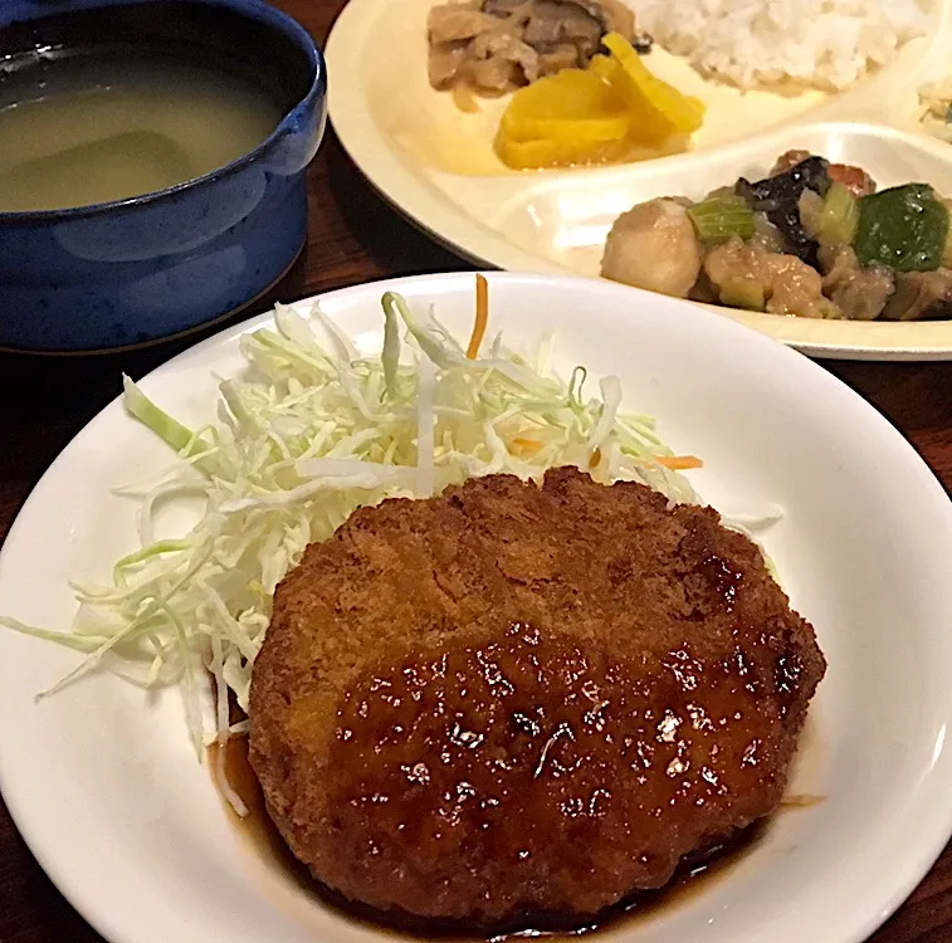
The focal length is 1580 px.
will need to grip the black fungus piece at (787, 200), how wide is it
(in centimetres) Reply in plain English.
The estimated width of the black fungus piece at (787, 200) is 2.4 centimetres.
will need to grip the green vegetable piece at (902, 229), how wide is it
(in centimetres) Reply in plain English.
The estimated width of the green vegetable piece at (902, 229) is 2.6 centimetres.
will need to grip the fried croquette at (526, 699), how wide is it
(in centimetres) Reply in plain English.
The estimated width of the fried croquette at (526, 699) is 8.4 centimetres.
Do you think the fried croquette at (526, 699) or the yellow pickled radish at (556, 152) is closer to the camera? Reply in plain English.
Between the fried croquette at (526, 699) and the yellow pickled radish at (556, 152), the lens is nearest to the fried croquette.
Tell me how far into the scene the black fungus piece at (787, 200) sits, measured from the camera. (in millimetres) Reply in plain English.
From the viewpoint of this photo, the black fungus piece at (787, 200) is 453 millimetres away.
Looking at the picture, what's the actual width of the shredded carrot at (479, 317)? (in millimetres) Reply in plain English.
The breadth of the shredded carrot at (479, 317) is about 3 millimetres.
